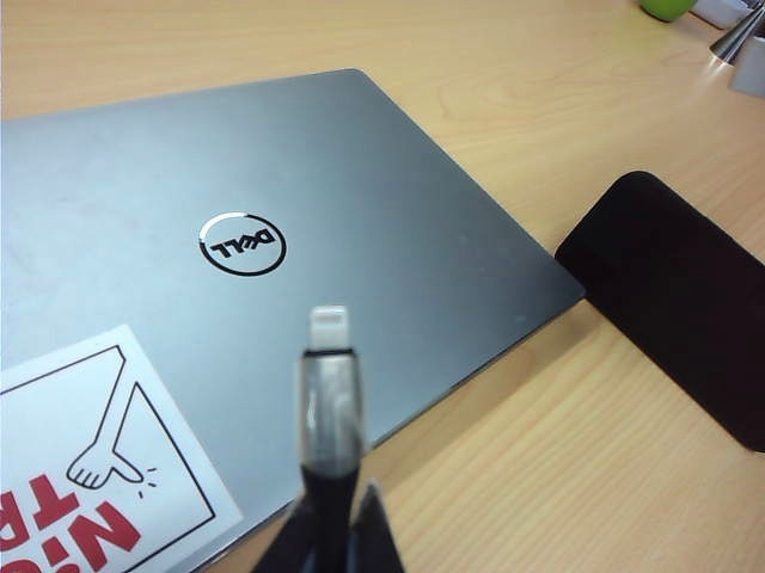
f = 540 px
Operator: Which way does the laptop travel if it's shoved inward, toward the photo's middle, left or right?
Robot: right
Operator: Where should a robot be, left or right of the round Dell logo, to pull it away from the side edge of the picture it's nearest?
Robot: right
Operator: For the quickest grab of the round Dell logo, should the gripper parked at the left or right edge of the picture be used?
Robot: left
